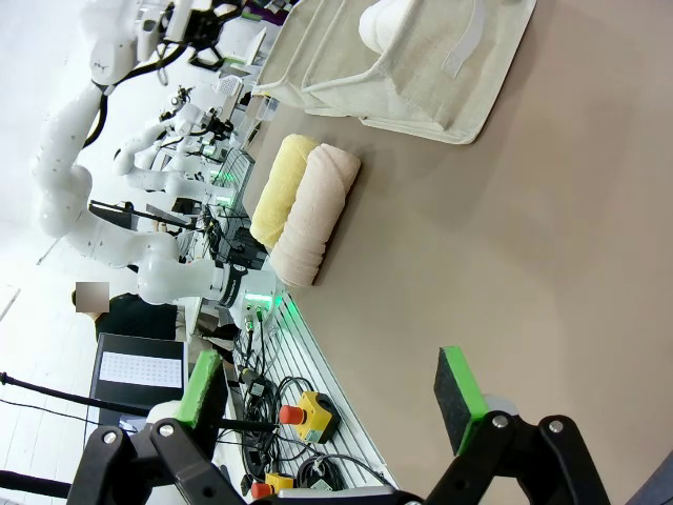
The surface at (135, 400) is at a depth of 109 cm.
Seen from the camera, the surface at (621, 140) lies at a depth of 22 cm.
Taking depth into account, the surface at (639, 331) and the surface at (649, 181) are 10 cm apart.
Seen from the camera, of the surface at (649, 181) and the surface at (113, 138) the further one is the surface at (113, 138).
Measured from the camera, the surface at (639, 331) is 18 cm away.
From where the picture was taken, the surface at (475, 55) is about 34 cm away.
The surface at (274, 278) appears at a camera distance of 111 cm.
